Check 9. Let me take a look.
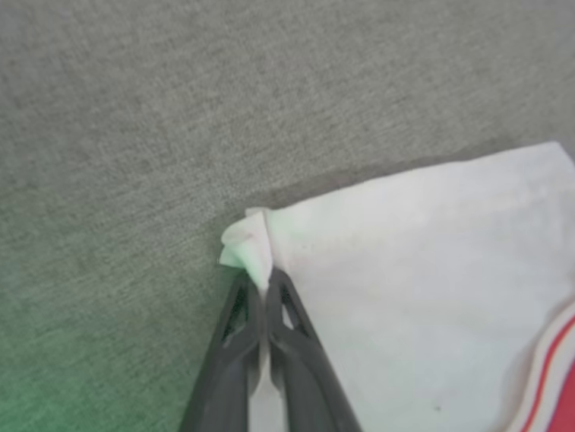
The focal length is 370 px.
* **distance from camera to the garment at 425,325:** 131 millimeters
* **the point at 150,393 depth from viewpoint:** 104 millimeters
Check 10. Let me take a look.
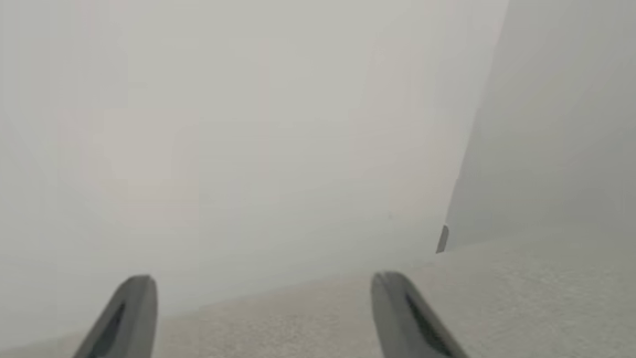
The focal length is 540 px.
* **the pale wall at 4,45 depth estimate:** 331 millimeters
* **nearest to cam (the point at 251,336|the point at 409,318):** the point at 409,318
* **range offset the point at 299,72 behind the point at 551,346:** 176 millimeters
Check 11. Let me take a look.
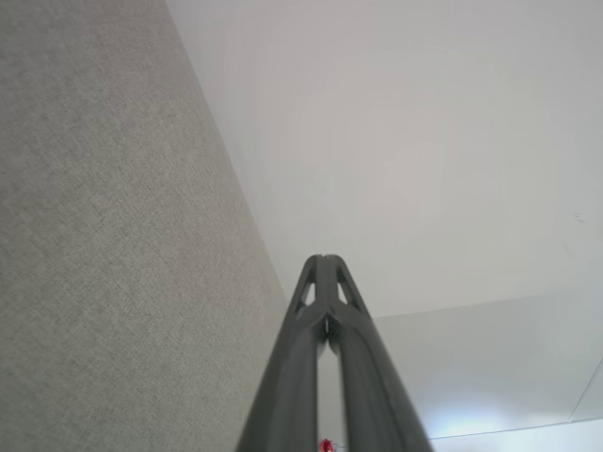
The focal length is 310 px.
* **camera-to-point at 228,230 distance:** 358 millimeters
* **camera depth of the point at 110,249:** 196 millimeters
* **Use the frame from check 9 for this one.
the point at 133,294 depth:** 105 millimeters
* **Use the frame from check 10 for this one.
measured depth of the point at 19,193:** 365 millimeters
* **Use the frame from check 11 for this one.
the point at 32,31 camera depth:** 167 millimeters
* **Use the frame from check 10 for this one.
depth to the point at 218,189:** 474 millimeters
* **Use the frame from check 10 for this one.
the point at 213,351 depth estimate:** 264 millimeters
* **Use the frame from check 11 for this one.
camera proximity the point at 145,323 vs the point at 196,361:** the point at 145,323
